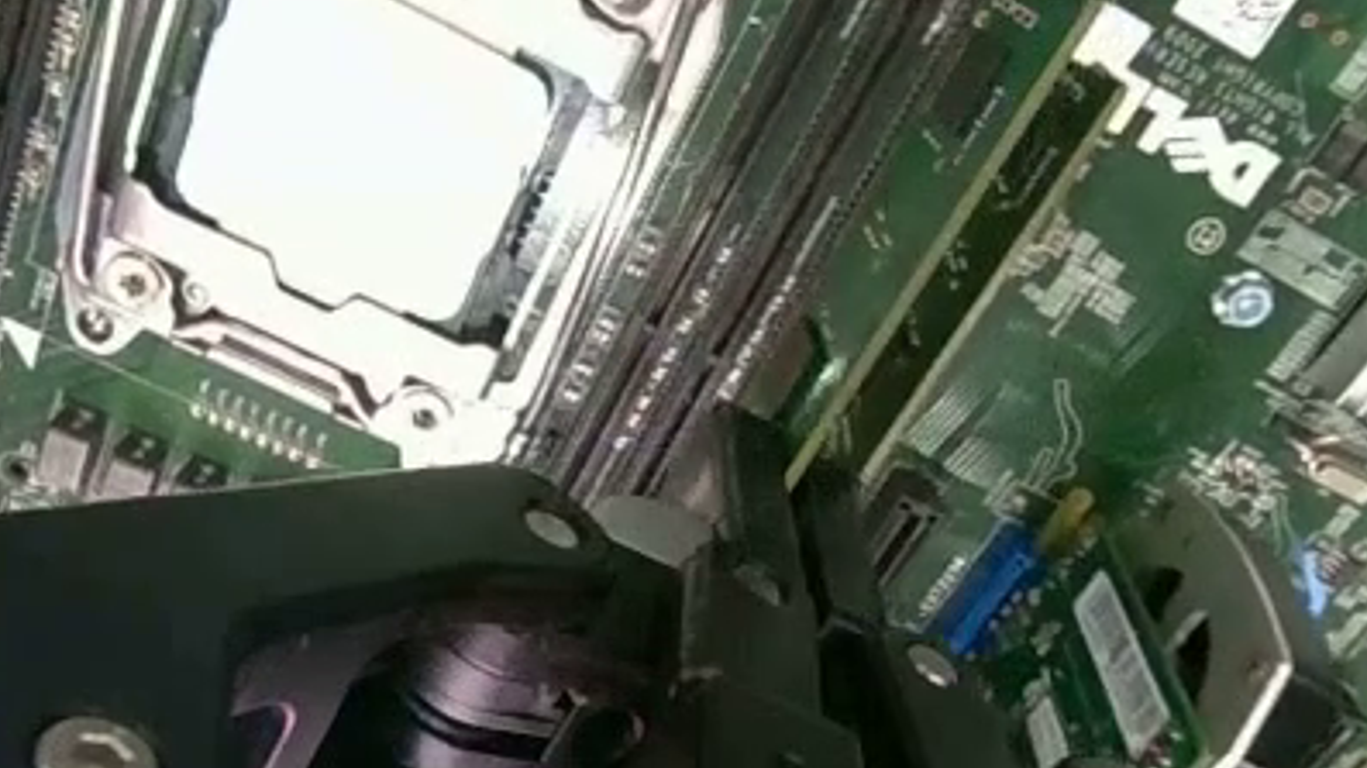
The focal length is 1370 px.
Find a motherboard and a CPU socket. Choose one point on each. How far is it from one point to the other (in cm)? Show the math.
Motherboard: pixel (1213, 167), depth ~ 18.5 cm
CPU socket: pixel (397, 77), depth ~ 17.9 cm
Difference in the image plane ~ 11.1 cm
Depth difference = 18.5 - 17.9 = 0.6 cm
Straight-line distance = sqrt(difference in the image plane**2 + depth difference**2) = sqrt(11.1**2 + 0.6**2) = 11.1 cm
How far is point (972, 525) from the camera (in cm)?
21.6
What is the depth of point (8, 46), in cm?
18.3
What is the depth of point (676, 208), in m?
0.191
